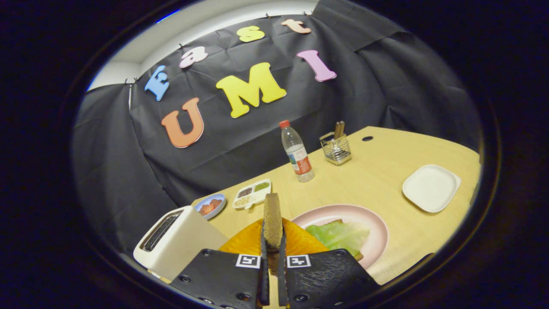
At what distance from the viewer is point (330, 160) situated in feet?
1.62

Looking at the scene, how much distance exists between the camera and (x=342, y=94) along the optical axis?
76.9 cm

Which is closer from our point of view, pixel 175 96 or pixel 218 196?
pixel 218 196

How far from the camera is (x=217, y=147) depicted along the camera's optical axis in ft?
2.60

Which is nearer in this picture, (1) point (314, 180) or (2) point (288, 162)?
(1) point (314, 180)

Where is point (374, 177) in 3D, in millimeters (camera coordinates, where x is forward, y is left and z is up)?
(308, -264, -67)

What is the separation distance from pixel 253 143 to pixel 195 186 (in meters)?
0.54

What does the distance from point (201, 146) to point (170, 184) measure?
43.9 cm

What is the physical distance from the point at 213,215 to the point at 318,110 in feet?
2.78

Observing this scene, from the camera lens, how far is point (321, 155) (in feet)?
2.02

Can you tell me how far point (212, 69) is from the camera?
65.2cm

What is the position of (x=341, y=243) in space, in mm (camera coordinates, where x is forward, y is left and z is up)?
(144, -90, -144)

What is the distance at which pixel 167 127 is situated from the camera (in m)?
0.70

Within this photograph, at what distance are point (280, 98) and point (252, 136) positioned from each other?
0.31 m

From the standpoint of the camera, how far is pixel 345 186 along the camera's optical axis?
1.125ft

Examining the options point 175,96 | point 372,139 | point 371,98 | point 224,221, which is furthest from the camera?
point 371,98

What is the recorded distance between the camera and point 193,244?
135mm
